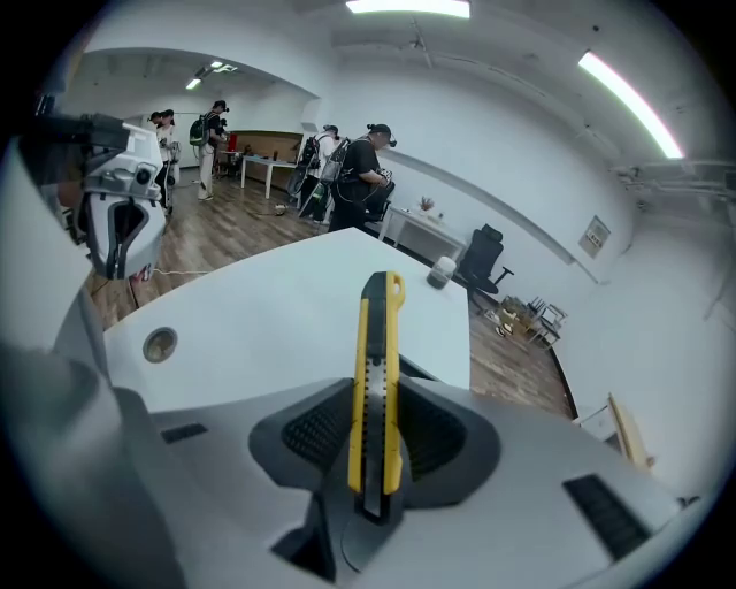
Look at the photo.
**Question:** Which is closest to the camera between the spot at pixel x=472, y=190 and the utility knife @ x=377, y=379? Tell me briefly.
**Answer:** The closer one is the utility knife @ x=377, y=379.

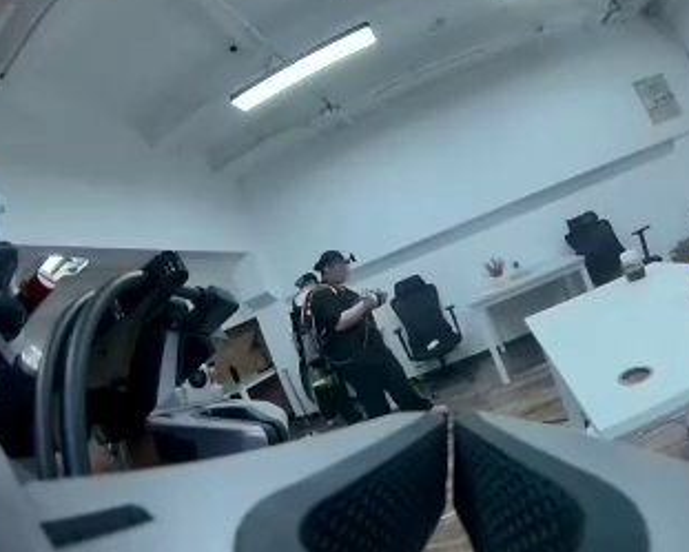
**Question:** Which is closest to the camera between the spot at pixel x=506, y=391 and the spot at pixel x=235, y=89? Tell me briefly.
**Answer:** The closer one is the spot at pixel x=506, y=391.

